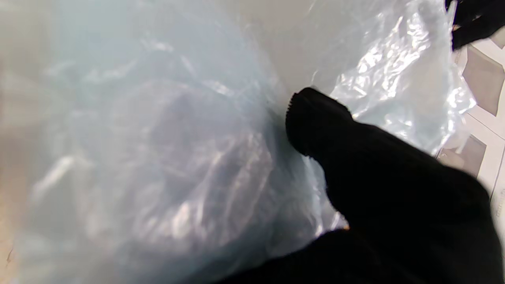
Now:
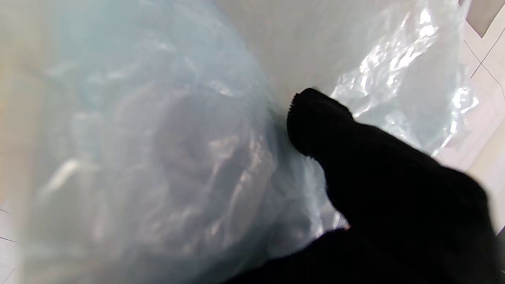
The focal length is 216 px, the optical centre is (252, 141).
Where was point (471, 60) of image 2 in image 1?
[493, 139]
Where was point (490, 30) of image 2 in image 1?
[500, 107]
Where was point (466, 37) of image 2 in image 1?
[478, 117]
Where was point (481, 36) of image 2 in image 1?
[493, 114]
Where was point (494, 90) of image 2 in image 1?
out of view
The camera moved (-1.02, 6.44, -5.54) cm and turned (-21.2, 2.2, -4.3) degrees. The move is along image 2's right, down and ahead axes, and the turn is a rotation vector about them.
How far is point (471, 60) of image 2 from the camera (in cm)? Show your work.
Same point in image 1: (493, 139)
Lens distortion: too large to triangulate
Estimated depth ≈ 56.3 cm
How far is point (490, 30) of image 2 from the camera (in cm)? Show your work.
Same point in image 1: (500, 107)
Lens distortion: too large to triangulate
Estimated depth ≈ 56.5 cm
